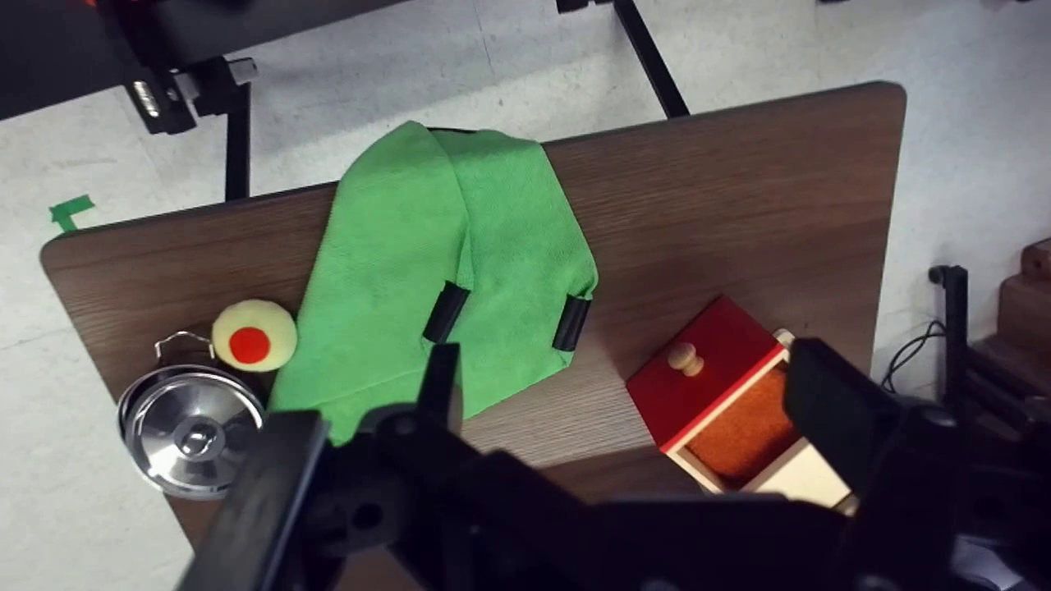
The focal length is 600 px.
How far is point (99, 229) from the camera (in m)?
0.417
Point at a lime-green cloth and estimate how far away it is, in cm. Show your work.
Position in the image: (418, 255)
Endpoints: (317, 255), (556, 332)
Size in the image = √((556 - 317)² + (332 - 255)²) = 251 px
Real size ≈ 19.2 cm
Depth = focal length · real size / size in the image = 600 · 19.2 / 251 = 45.9 cm
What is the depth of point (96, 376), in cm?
125.3
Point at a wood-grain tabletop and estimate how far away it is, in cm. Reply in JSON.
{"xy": [740, 188], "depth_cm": 46.3}
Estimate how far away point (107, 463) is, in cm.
134.0
